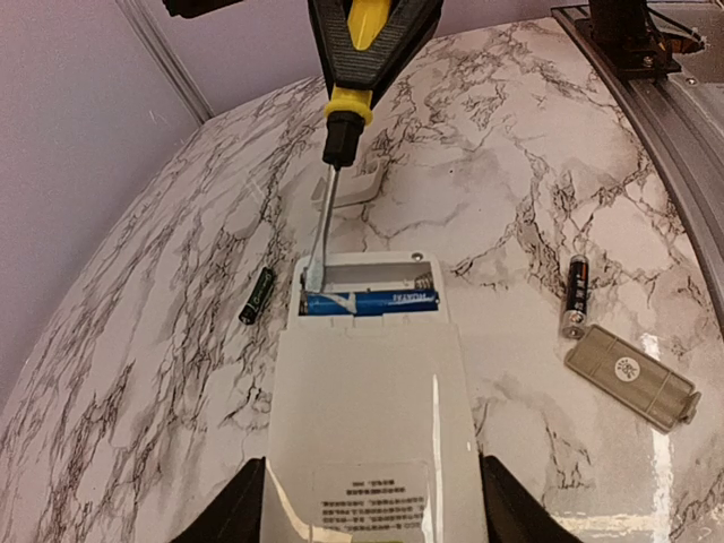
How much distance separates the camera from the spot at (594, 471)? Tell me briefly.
Estimated at 4.5 inches.
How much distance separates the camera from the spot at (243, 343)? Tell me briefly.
Estimated at 9.1 inches.
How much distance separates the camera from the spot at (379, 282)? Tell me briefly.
Estimated at 5.3 inches.
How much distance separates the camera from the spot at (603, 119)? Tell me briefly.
Estimated at 9.3 inches.
